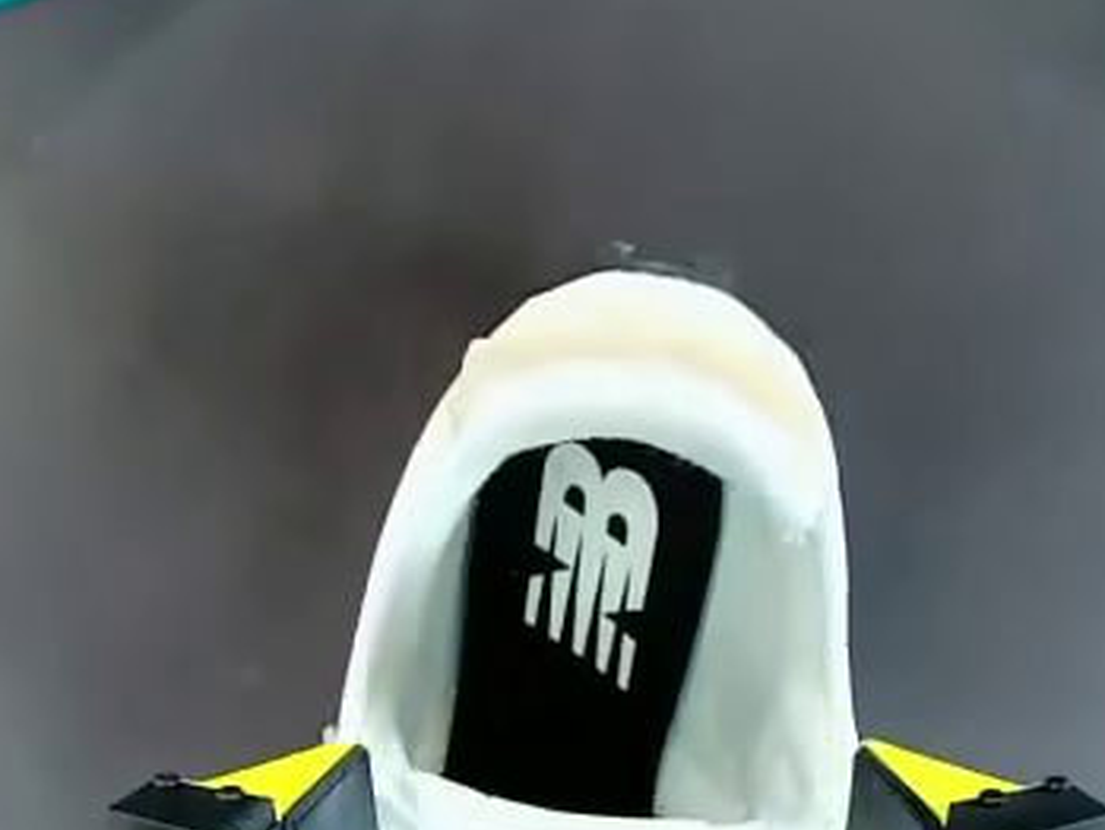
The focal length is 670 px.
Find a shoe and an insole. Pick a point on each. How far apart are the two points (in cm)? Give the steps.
Shoe: pixel (609, 651), depth ≈ 16.1 cm
Insole: pixel (593, 536), depth ≈ 15.5 cm
Gap across the image ≈ 2.8 cm
Depth gap = 16.1 - 15.5 = 0.6 cm
Straight-line distance = √(gap across the image² + depth gap²) = √(2.8² + 0.6²) = 2.9 cm
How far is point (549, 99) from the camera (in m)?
0.176
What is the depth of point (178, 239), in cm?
17.9
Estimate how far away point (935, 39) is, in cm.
17.1
